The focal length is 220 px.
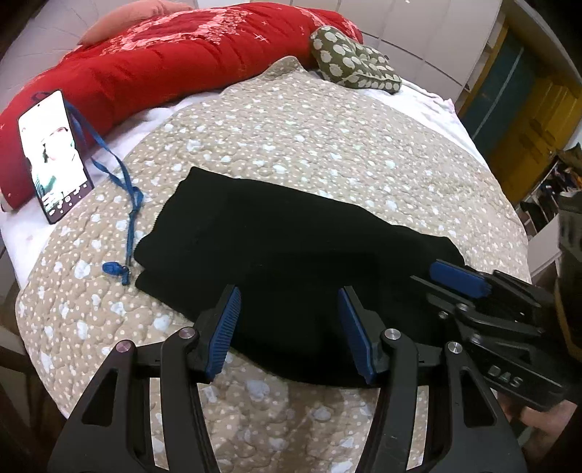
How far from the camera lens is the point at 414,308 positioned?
0.520 feet

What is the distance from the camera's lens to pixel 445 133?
1.871ft

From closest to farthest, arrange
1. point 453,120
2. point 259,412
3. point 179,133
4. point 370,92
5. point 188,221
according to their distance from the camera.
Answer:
1. point 259,412
2. point 188,221
3. point 179,133
4. point 370,92
5. point 453,120

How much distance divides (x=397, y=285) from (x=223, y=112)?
12.92 inches

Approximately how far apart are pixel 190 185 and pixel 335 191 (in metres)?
0.154

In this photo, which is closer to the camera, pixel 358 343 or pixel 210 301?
pixel 358 343

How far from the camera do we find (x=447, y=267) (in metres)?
0.152

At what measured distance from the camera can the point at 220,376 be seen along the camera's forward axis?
128 mm

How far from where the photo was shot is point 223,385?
125 mm

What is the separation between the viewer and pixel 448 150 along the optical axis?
44.5 cm

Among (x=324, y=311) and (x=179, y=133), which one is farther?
(x=179, y=133)

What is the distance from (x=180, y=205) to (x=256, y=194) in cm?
6.4

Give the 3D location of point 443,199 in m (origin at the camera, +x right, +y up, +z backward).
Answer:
(0.263, 0.066, -0.309)

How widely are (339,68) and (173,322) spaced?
0.670 meters

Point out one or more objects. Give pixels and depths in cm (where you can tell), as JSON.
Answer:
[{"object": "blue lanyard", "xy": [127, 186], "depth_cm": 18.9}, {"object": "black pants", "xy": [291, 251], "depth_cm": 15.9}, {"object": "beige spotted quilt", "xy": [327, 146], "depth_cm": 30.4}, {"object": "phone", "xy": [55, 156]}, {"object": "red duvet", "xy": [175, 62], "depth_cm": 24.4}]

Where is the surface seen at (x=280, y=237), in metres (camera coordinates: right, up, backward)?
(-0.005, 0.001, -0.163)

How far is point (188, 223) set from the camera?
15.8 centimetres

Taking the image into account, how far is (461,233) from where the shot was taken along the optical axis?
269 mm
